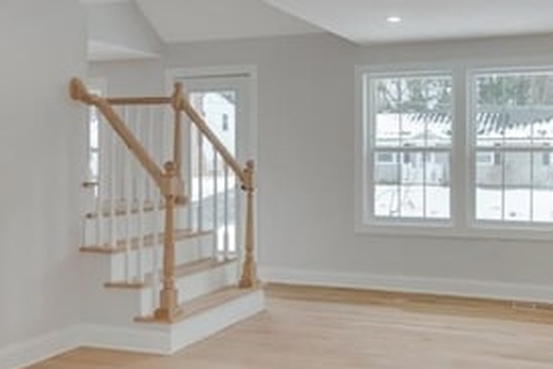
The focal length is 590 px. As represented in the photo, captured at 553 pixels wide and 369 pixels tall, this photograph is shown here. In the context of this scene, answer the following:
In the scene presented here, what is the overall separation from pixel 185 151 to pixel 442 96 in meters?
2.51

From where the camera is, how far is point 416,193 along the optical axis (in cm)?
543

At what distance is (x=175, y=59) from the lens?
638cm

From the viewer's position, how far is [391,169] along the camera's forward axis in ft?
18.1

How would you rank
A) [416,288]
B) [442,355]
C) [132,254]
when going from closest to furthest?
[442,355], [132,254], [416,288]

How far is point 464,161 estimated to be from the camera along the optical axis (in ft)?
16.8

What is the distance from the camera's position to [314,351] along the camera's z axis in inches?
155

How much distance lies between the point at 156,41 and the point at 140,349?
10.9 feet

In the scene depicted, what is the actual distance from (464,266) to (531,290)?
62cm

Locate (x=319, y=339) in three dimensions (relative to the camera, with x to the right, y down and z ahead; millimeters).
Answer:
(328, 1068, 4190)

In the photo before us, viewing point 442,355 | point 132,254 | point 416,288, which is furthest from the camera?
point 416,288

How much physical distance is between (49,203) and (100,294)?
0.71 meters

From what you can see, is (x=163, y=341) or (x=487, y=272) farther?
(x=487, y=272)

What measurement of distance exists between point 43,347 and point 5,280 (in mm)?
526

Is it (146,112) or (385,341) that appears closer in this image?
(385,341)

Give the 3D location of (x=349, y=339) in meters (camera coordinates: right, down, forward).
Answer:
(0.54, 1.07, 4.16)

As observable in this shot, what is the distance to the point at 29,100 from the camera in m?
4.12

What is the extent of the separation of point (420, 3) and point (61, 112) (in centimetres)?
254

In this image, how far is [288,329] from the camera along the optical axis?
14.7ft

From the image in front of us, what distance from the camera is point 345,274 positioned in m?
5.72

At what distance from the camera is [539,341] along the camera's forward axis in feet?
12.5

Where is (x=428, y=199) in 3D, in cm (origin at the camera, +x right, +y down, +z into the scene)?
(144, 15, 538)

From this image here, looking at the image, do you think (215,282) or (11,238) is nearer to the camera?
(11,238)
